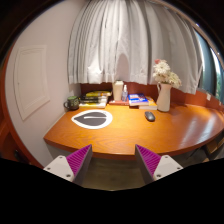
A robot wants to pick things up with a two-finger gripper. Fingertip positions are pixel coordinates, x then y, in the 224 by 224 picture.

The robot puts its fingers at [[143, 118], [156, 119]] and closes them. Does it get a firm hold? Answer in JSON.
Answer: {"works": true}

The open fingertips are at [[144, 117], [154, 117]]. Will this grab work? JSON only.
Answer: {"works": true}

